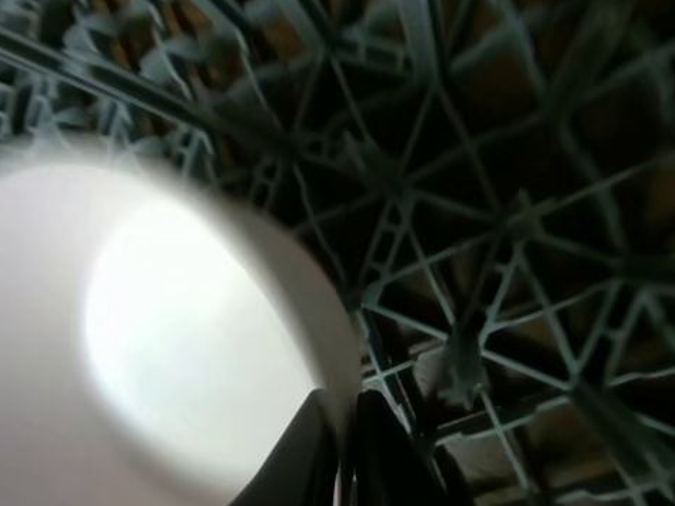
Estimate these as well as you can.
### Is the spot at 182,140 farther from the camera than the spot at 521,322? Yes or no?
Yes

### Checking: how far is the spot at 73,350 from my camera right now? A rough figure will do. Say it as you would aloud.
Six inches

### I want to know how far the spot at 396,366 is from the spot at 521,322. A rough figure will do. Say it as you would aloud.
Two inches

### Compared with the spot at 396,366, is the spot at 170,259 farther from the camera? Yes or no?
No

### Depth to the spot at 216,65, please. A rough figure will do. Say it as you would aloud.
Ten inches

